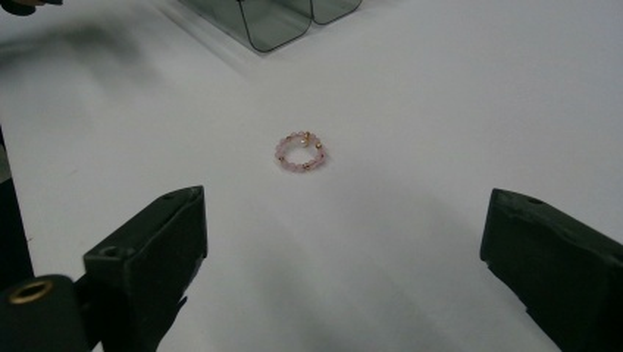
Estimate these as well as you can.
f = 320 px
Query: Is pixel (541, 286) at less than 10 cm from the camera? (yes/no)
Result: Yes
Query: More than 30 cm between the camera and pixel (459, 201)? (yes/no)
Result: No
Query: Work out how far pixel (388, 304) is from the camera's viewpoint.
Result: 12.6 cm
